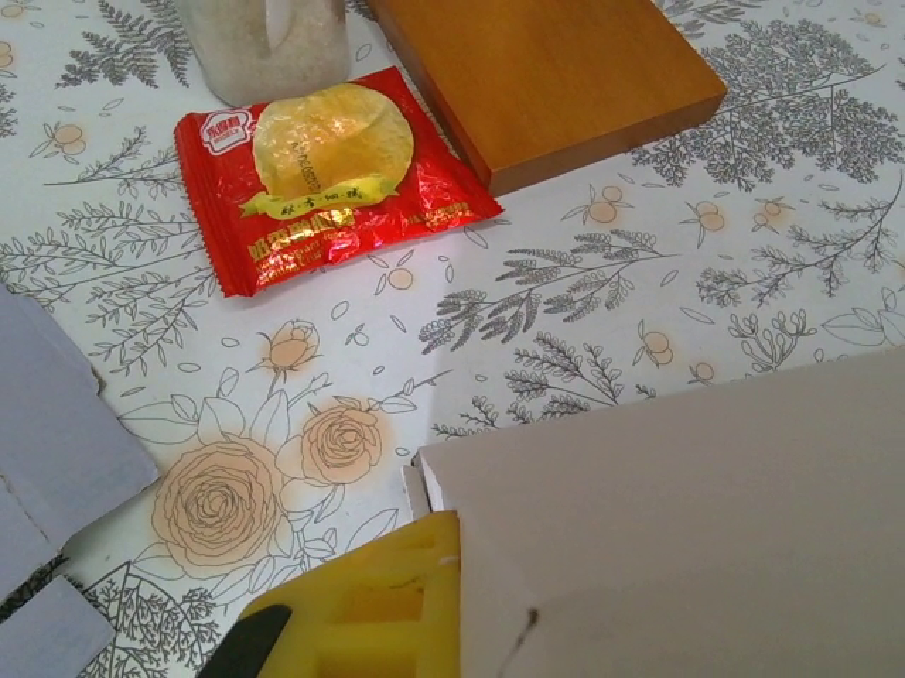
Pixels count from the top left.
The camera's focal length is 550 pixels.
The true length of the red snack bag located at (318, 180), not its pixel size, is 3.8 inches.
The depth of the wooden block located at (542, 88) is 9.1 inches.
